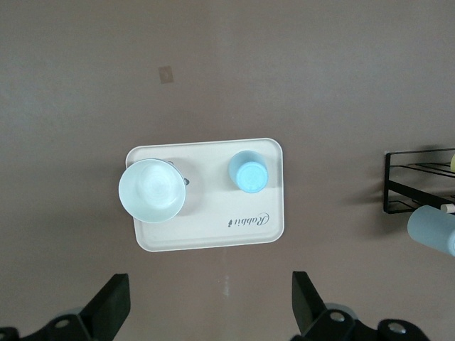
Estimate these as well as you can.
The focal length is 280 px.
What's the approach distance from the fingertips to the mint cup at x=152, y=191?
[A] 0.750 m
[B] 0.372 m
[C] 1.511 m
[B] 0.372 m
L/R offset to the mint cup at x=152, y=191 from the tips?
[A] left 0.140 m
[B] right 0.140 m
[A] left 0.140 m
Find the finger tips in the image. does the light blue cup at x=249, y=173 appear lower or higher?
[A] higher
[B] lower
[A] higher
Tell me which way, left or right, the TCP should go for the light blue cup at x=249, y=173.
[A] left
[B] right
[B] right
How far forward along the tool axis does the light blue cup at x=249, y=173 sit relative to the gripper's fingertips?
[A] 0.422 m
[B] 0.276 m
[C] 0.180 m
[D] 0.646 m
[B] 0.276 m
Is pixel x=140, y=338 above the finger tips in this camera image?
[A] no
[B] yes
[A] no
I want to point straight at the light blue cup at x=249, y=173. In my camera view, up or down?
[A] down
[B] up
[B] up
